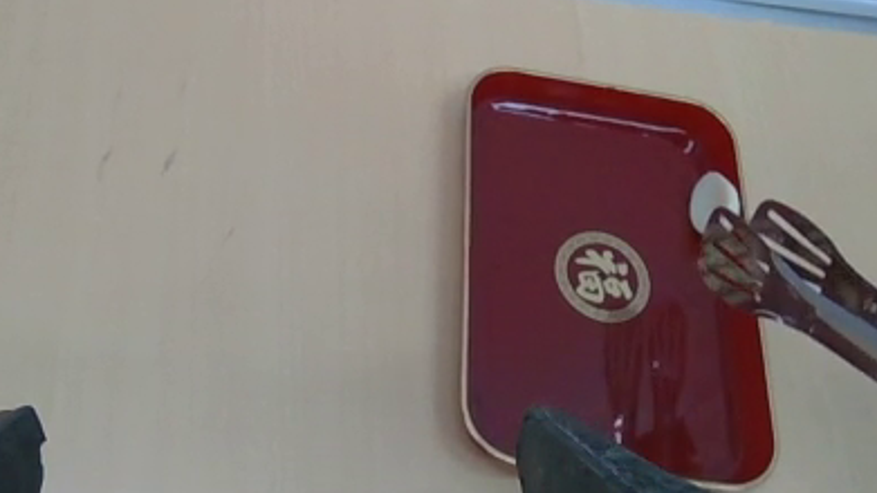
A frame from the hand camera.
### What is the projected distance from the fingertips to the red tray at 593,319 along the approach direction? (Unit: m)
0.223 m

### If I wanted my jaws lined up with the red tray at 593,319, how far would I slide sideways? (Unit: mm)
158 mm right

